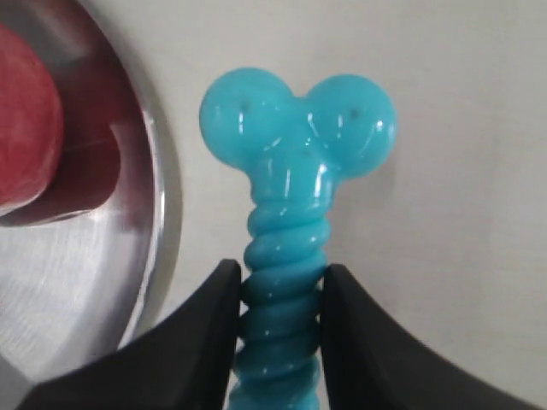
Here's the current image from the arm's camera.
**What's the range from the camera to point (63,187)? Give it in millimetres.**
181

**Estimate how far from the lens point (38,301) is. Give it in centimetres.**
17.9

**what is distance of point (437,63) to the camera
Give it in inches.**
7.8

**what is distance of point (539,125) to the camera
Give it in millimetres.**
195

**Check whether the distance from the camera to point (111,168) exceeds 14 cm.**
Yes.

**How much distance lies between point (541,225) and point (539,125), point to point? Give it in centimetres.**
4.5

